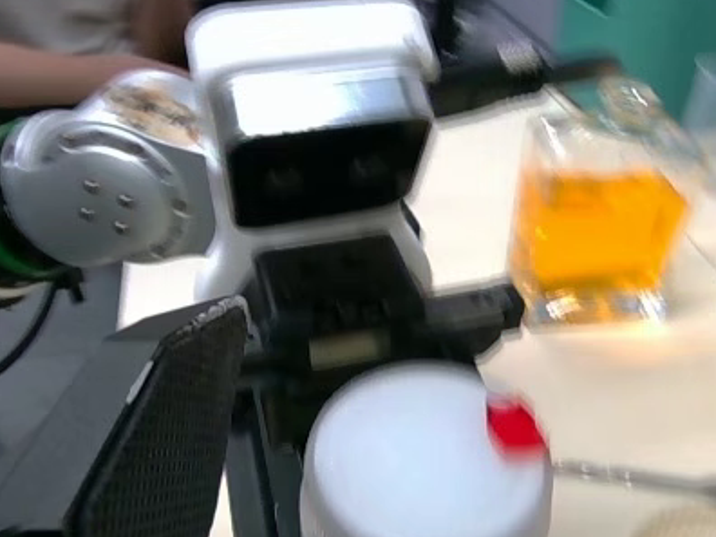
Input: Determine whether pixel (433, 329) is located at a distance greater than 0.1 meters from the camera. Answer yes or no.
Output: yes
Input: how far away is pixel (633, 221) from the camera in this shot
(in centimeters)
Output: roughly 38.5 centimeters
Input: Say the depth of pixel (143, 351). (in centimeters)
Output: roughly 7.7 centimeters
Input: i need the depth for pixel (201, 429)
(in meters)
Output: roughly 0.084 meters
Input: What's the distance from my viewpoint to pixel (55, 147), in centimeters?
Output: roughly 25.0 centimeters
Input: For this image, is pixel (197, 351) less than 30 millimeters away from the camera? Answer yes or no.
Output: no
